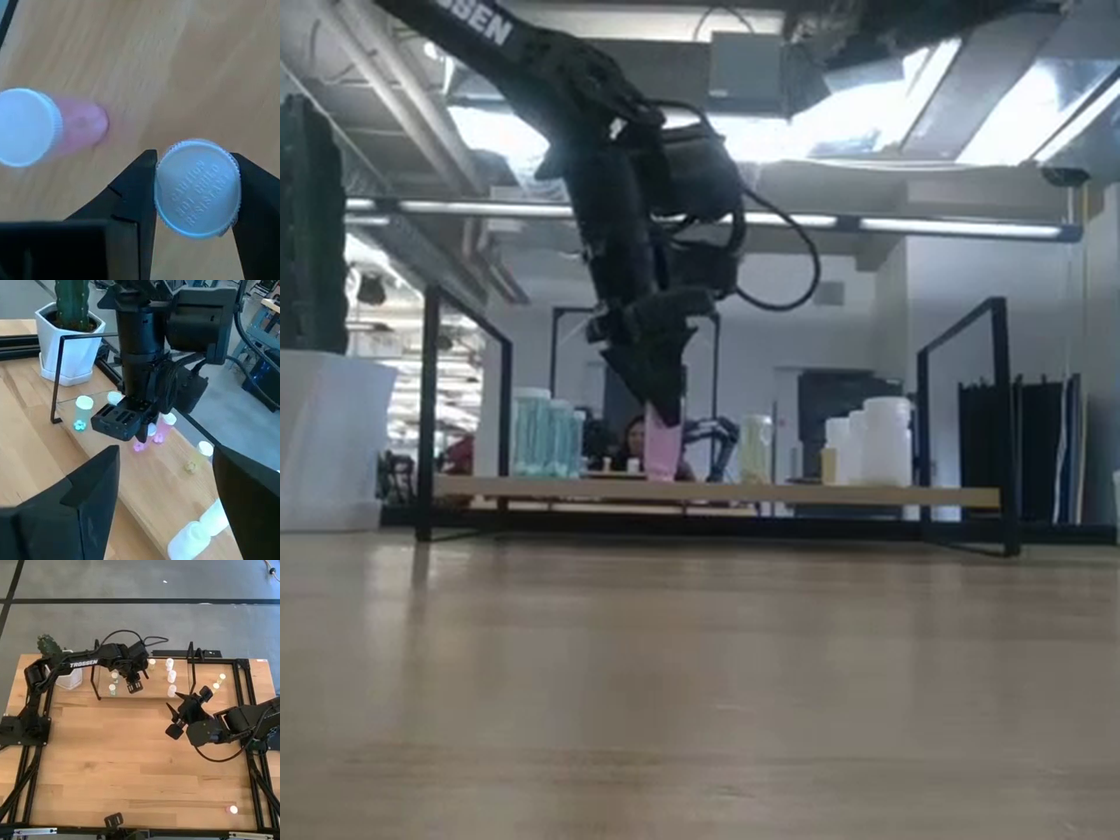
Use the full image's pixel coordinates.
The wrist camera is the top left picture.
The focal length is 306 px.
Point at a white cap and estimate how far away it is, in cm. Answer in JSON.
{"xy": [196, 189], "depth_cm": 8.7}
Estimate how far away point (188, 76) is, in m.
0.15
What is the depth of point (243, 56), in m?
0.15
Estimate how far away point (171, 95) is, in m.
0.15
